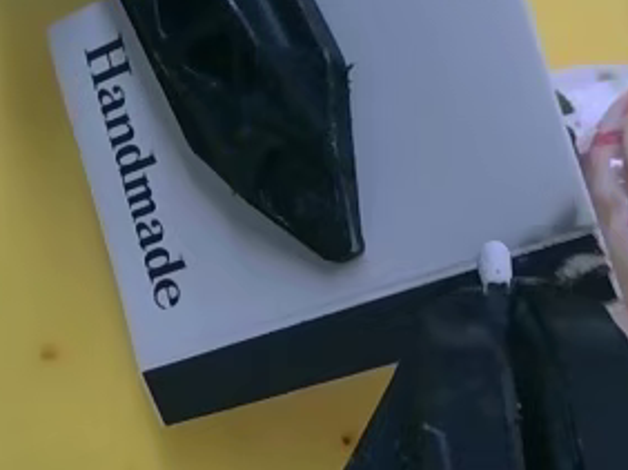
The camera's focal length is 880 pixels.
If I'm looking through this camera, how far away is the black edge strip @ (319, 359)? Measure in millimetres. 146 mm
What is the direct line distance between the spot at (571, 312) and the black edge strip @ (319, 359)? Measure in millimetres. 69 mm
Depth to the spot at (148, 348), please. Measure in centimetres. 15.7 cm
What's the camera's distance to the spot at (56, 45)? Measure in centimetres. 16.7 cm
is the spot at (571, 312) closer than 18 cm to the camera Yes
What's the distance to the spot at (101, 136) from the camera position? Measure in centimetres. 16.2 cm
